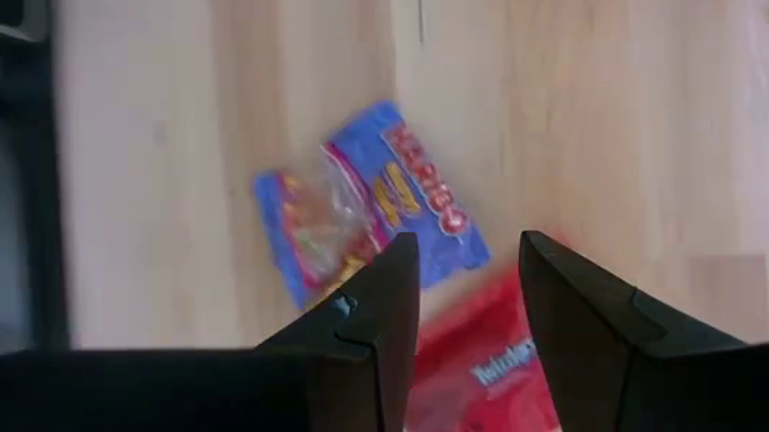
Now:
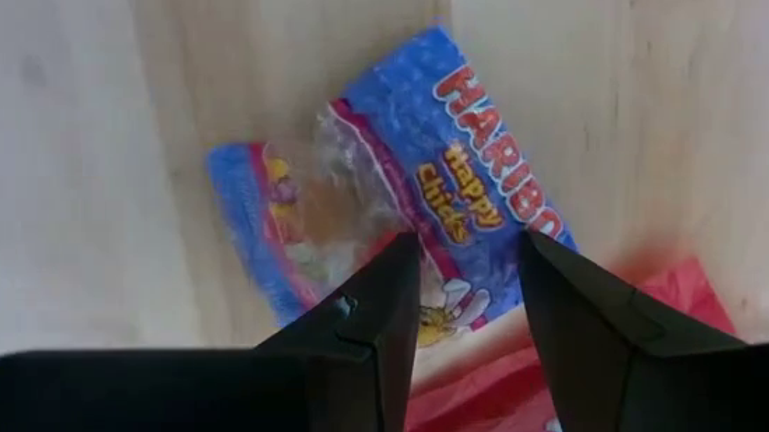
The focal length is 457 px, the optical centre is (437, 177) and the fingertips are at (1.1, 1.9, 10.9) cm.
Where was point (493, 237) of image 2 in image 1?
[417, 222]
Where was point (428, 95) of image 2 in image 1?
[379, 139]
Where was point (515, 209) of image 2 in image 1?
[432, 205]
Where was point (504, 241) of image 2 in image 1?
[425, 225]
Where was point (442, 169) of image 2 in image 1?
[387, 182]
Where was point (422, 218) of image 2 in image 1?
[376, 209]
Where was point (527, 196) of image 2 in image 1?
[441, 198]
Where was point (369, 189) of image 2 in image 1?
[345, 194]
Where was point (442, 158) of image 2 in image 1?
[387, 175]
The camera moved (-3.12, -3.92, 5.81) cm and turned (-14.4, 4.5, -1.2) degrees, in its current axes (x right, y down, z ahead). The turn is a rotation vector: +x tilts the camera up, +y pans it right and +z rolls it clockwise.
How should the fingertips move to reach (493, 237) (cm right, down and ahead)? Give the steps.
Match in image 1: (417, 222)
Lens distortion: small
Corrected for the turn = (417, 222) rotated by (14.4, -4.5, 1.2) degrees = (381, 105)
Shift in y = 105 − 237 = -132 px
Pixels from centre = 105 − 177 = -72 px
Depth = (focal length × move down − pixels from centre × move ahead) ÷ shift = (457 × (-3.92) − (-72) × 5.81) ÷ (-132) = (-1791.44 − (-418.32)) ÷ (-132) = -1373.12 ÷ (-132) = 10.4 cm
Right of the camera = (x − centre x) × depth ÷ focal length = (493 − 437) × 10.4 ÷ 457 = 1.3 cm
Down from the camera = (y − centre y) × depth ÷ focal length = (237 − 177) × 10.4 ÷ 457 = 1.4 cm
Offset = (right, down, depth) − fingertips = (1.3, 1.4, 10.4) − (1.1, 1.9, 10.9) = (0.2, -0.5, -0.5) cm
Between the fingers? yes
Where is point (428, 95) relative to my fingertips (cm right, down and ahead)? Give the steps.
Match in image 1: (379, 139)
Lens distortion: small
Corrected for the turn = (379, 139) rotated by (14.4, -4.5, 1.2) degrees = (340, 15)
Shift in x = 340 − 428 = -88 px
Pixels from centre = 340 − 437 = -97 px
Depth = (focal length × move right − pixels from centre × move ahead) ÷ shift = (457 × (-3.12) − (-97) × 5.81) ÷ (-88) = (-1425.84 − (-563.57)) ÷ (-88) = -862.27 ÷ (-88) = 9.8 cm
Right of the camera = (x − centre x) × depth ÷ focal length = (428 − 437) × 9.8 ÷ 457 = -0.2 cm
Down from the camera = (y − centre y) × depth ÷ focal length = (95 − 177) × 9.8 ÷ 457 = -1.8 cm
Offset = (right, down, depth) − fingertips = (-0.2, -1.8, 9.8) − (1.1, 1.9, 10.9) = (-1.3, -3.7, -1.1) cm
Between the fingers? no
